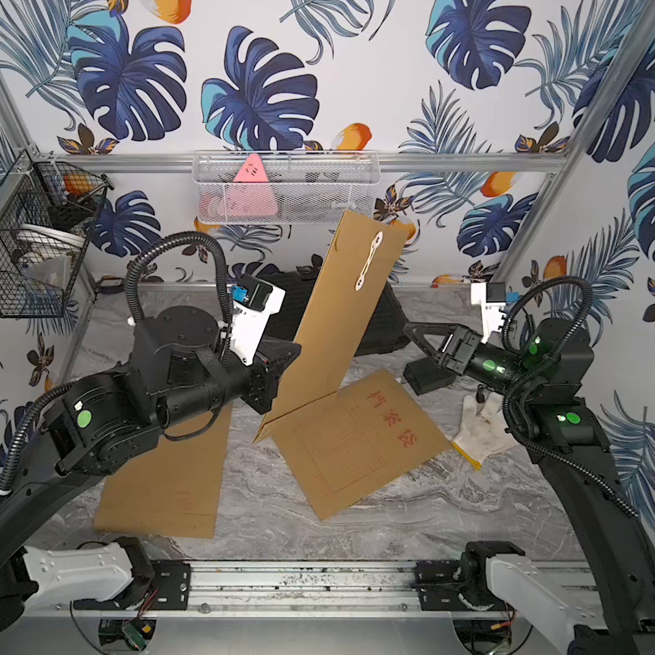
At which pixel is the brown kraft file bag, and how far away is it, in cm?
(178, 496), 86.1 cm
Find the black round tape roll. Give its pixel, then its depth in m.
(108, 284), 1.231 m
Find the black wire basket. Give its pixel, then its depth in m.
(54, 208), 0.993 m
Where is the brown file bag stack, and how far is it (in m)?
(339, 448), 0.930 m
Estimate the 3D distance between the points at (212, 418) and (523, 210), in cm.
100.3
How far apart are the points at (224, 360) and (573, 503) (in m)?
0.424
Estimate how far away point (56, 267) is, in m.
0.836
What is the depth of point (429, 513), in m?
0.848
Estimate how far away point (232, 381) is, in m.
0.452
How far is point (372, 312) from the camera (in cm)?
72.4
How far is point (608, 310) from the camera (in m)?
0.846
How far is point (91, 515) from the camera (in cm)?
84.7
